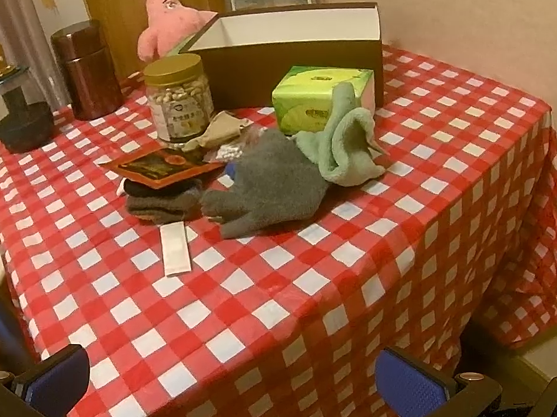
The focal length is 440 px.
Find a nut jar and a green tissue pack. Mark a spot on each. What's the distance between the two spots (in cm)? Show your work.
Nut jar: pixel (179, 93), depth ≈ 62.2 cm
Green tissue pack: pixel (303, 96), depth ≈ 58.8 cm
Difference in the image plane ≈ 17.9 cm
Depth difference = 62.2 - 58.8 = 3.4 cm
Straight-line distance = sqrt(difference in the image plane^2 + depth difference^2) = sqrt(17.9^2 + 3.4^2) = 18.2 cm
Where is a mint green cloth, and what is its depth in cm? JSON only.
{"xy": [342, 146], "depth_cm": 48.7}
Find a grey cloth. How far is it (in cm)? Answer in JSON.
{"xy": [277, 186], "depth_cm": 51.5}
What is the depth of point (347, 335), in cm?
46.1
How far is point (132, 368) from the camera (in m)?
0.40
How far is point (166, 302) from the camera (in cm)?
45.7
